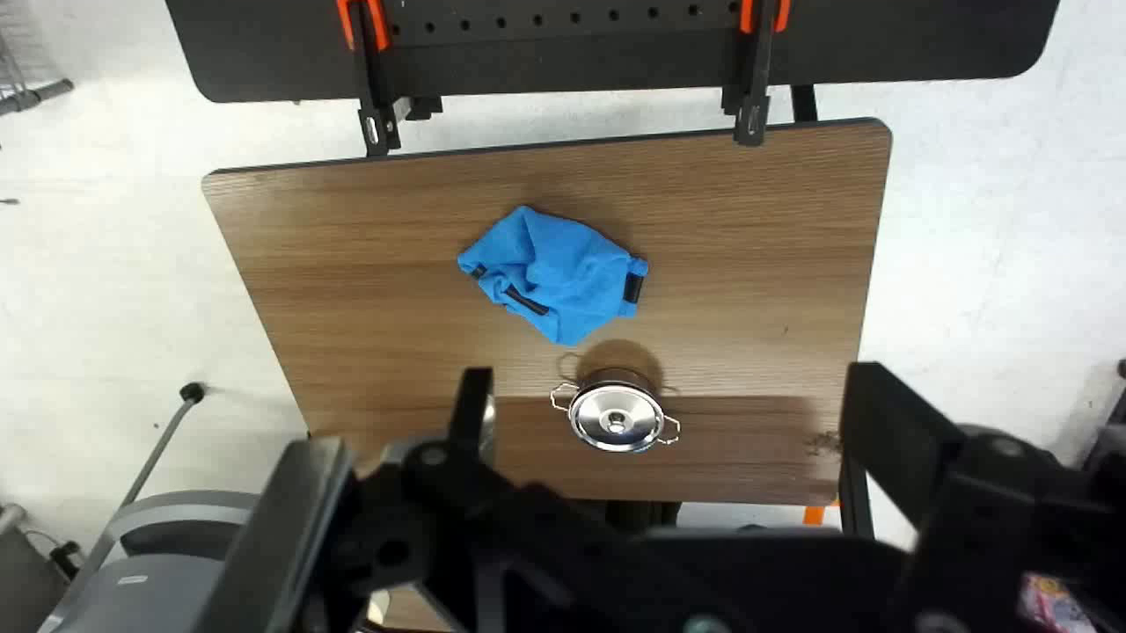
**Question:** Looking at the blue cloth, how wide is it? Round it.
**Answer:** ~4 inches.

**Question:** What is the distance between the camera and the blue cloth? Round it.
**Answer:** ~22 inches.

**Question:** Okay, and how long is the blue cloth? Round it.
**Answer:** ~6 inches.

